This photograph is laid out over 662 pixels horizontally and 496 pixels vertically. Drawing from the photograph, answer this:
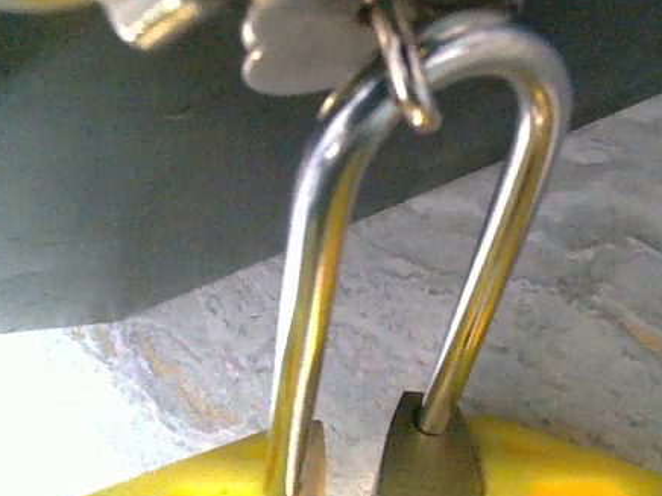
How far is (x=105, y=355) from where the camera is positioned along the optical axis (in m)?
0.146

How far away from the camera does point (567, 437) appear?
0.277ft

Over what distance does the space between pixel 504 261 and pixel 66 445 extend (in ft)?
0.436

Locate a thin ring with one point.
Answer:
(395,46)

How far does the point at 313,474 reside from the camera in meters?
0.083

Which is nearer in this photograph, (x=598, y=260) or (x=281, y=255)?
(x=598, y=260)

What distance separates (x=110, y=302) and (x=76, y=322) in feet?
0.046

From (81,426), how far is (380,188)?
0.105 m

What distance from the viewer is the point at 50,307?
117mm

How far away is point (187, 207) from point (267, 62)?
3.7 centimetres

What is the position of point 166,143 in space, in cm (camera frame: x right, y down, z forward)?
(-1.7, -1.1, 6.3)

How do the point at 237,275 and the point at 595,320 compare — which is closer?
the point at 595,320

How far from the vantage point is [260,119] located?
0.062m

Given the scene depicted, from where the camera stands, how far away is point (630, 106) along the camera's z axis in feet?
0.261

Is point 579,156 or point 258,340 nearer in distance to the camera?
point 579,156

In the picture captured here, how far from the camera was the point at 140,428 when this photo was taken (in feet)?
0.454

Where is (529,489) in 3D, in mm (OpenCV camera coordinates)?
(23, 28, 67)

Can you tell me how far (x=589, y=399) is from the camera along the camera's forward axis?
8.3 cm
